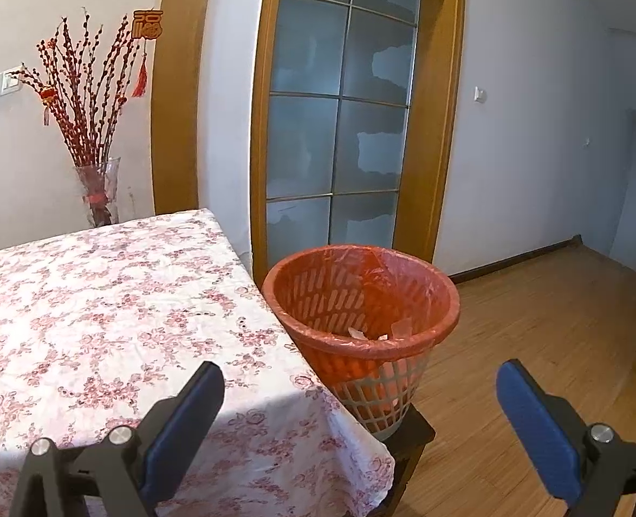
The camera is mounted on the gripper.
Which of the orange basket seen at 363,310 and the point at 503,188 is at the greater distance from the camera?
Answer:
the point at 503,188
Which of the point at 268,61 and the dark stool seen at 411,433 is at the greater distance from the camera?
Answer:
the point at 268,61
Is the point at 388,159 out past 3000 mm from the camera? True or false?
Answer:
false
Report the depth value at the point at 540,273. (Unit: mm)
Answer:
~2295 mm
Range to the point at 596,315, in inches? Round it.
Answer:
~68 in
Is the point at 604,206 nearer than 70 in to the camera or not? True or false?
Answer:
false
